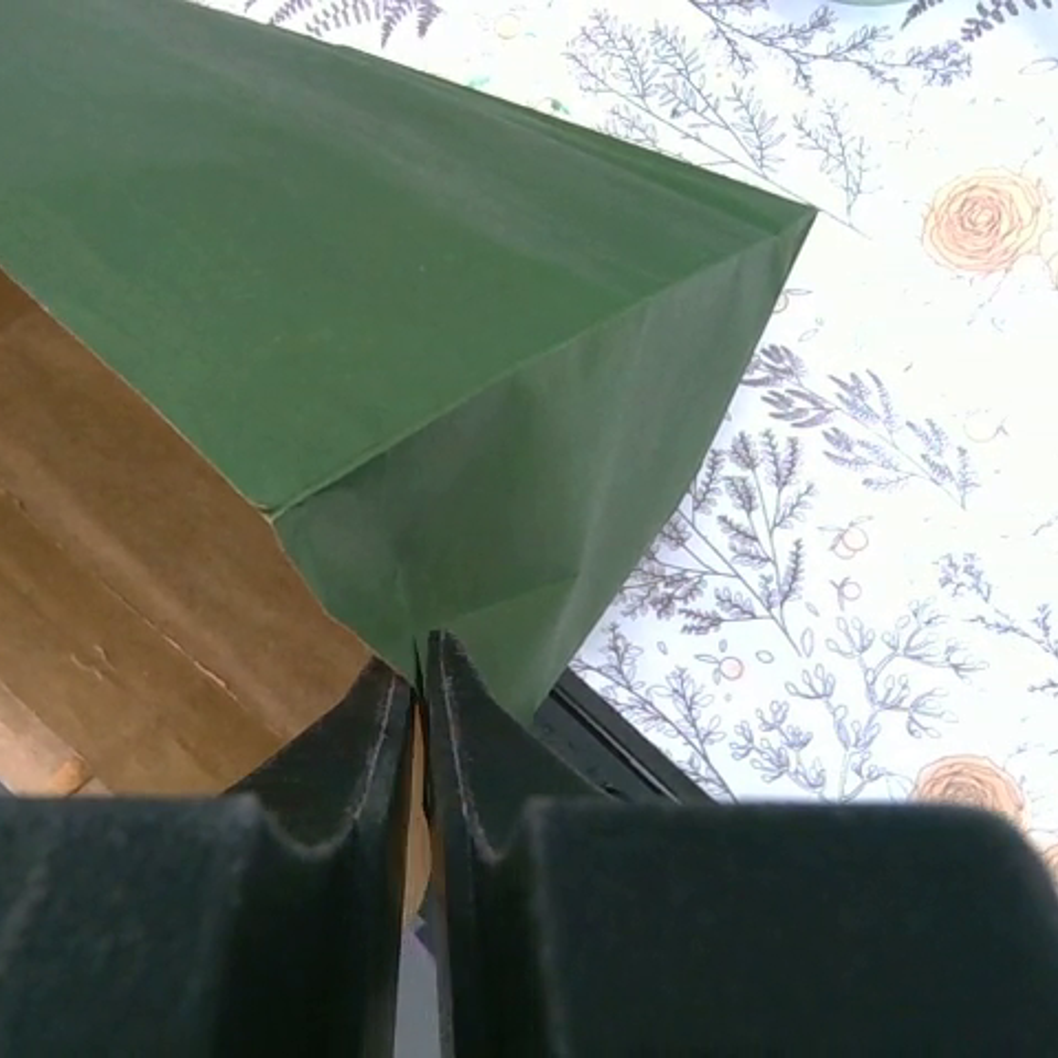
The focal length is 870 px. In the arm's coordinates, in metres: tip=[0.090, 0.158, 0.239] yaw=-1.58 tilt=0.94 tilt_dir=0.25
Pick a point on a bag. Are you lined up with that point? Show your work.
Bag: pixel (336, 353)
Going straight down, the gripper lands at: (614, 596)
Error right in the image ≈ -0.003 m
Error up in the image ≈ 0.046 m
Image right, in the arm's axes = (cos(yaw), sin(yaw)) = (cos(-1.58), sin(-1.58)) = (-0.009, -1.000)
Image up, in the arm's axes = (-sin(yaw), cos(yaw)) = (1.000, -0.009)
Move = error right × image right + error up × image up = -0.003 × (-0.009, -1.000) + 0.046 × (1.000, -0.009) = (0.046, 0.003) m
New position = tip + move = (0.090, 0.158) + (0.046, 0.003) = (0.136, 0.161) m
Length of the move = √(0.046² + 0.003²) = 0.046 m
Lined up (within 0.02 m)? 0.046 ≥ 0.02, so no
